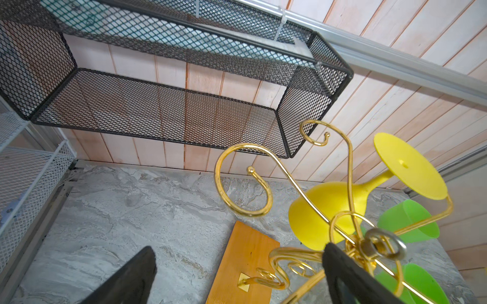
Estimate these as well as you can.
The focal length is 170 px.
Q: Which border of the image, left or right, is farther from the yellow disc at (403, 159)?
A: left
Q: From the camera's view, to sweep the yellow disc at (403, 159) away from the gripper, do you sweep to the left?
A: no
